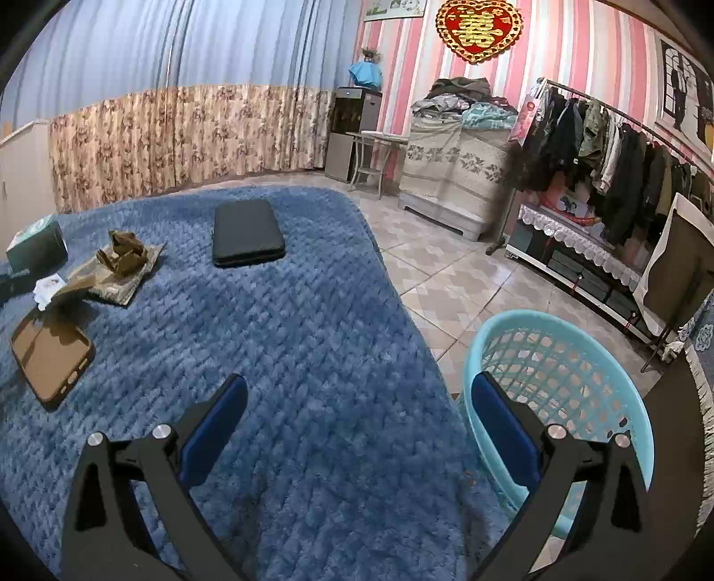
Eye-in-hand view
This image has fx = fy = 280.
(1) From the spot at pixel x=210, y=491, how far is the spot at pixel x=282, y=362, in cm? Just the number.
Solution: 10
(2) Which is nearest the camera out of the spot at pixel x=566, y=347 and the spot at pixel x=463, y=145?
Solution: spot at pixel x=566, y=347
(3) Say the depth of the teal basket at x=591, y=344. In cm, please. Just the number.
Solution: 24
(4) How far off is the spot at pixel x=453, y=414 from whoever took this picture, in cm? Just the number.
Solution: 17
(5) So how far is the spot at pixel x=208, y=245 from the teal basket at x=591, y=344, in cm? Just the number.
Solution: 48
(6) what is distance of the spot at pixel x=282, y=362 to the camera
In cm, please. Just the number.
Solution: 18
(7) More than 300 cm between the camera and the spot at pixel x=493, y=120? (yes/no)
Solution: No
